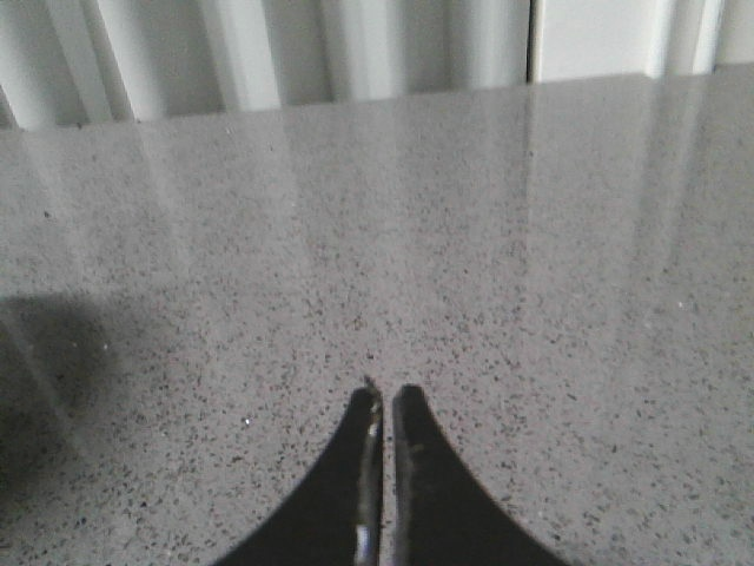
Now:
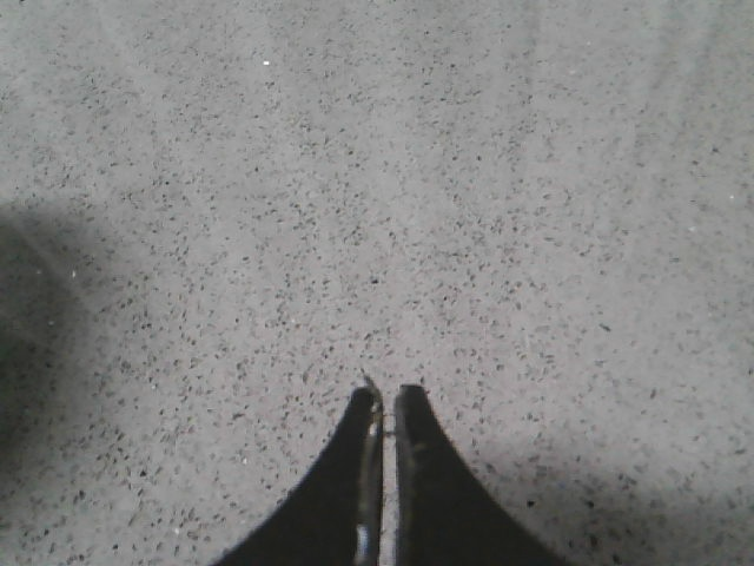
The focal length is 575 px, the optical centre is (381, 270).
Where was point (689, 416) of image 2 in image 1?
[647, 467]
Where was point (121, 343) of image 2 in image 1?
[139, 400]
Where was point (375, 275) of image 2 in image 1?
[371, 352]
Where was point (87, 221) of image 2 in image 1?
[124, 308]
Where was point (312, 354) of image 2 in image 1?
[310, 411]
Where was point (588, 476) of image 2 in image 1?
[555, 514]
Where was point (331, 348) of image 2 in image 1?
[327, 407]
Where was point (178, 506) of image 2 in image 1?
[173, 532]
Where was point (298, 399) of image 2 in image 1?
[294, 446]
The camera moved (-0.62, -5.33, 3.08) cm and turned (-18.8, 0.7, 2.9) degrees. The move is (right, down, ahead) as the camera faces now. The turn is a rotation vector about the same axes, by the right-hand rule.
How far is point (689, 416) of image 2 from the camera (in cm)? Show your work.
Match in image 1: (647, 467)
Lens distortion: small
Corrected for the turn = (647, 467) rotated by (18.8, -0.7, -2.9) degrees = (630, 258)
Shift in y = 258 − 416 = -158 px
Pixels from centre = 258 − 270 = -12 px
Depth = (focal length × move down − pixels from centre × move ahead) / shift = (575 × (-5.33) − (-12) × 3.08) / (-158) = (-3064.75 − (-36.96)) / (-158) = -3027.79 / (-158) = 19.2 cm
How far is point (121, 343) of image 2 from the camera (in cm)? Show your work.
Match in image 1: (139, 400)
Lens distortion: small
Corrected for the turn = (139, 400) rotated by (18.8, -0.7, -2.9) degrees = (138, 221)
Shift in y = 221 − 343 = -122 px
Pixels from centre = 221 − 270 = -49 px
Depth = (focal length × move down − pixels from centre × move ahead) / shift = (575 × (-5.33) − (-49) × 3.08) / (-122) = (-3064.75 − (-150.92)) / (-122) = -2913.83 / (-122) = 23.9 cm
